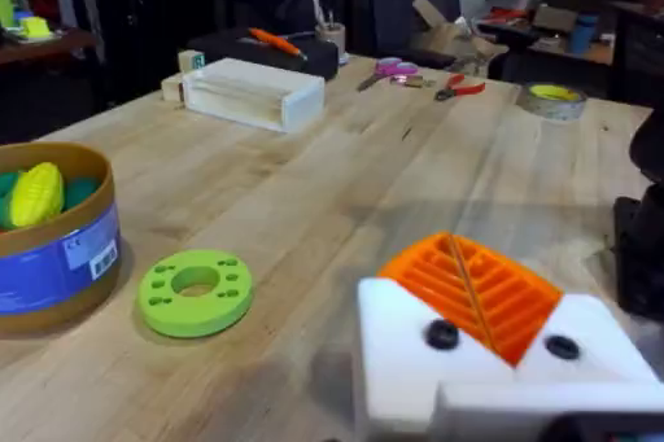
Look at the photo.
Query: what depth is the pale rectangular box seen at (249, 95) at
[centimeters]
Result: About 68.1 cm.
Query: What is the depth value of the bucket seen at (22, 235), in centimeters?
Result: About 30.1 cm.
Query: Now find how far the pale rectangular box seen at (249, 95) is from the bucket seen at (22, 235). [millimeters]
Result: About 429 mm.
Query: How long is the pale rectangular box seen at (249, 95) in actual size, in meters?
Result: About 0.214 m.
